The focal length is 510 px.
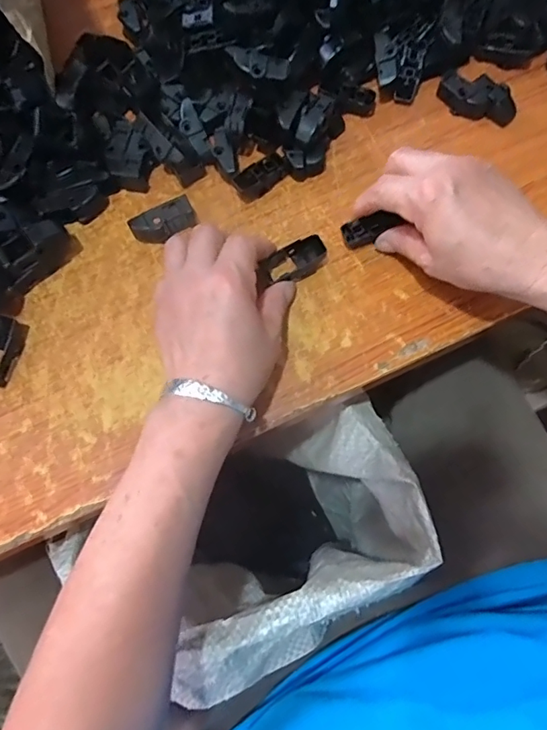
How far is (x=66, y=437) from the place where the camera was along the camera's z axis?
0.357 metres

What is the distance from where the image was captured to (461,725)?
0.254 meters

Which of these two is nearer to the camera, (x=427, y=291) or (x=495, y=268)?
(x=495, y=268)

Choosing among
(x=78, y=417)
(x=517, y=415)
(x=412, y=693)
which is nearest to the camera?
(x=412, y=693)

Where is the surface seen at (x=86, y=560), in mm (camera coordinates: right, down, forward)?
(-101, 106, 273)

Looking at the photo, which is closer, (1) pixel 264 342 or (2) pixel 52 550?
(1) pixel 264 342

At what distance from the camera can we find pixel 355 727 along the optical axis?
0.891 feet

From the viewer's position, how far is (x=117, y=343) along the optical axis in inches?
14.84

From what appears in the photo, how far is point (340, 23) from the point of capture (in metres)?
0.408

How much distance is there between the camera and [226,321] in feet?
1.004

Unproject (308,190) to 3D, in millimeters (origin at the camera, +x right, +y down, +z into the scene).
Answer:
(29, -141, 410)

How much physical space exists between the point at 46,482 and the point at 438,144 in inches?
15.74

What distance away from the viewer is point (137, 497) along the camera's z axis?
0.931ft

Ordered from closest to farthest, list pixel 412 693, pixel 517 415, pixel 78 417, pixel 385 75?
pixel 412 693, pixel 78 417, pixel 385 75, pixel 517 415

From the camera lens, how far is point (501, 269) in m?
0.302

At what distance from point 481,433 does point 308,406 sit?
180 mm

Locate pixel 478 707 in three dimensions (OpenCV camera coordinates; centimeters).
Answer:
(10.5, 17.5, 26.0)

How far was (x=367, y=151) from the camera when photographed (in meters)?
0.418

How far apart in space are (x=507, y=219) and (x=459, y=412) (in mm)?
197

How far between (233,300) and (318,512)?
0.538 meters

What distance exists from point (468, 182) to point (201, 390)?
8.02 inches

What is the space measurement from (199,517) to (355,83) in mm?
367

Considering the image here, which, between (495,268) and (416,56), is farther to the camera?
(416,56)
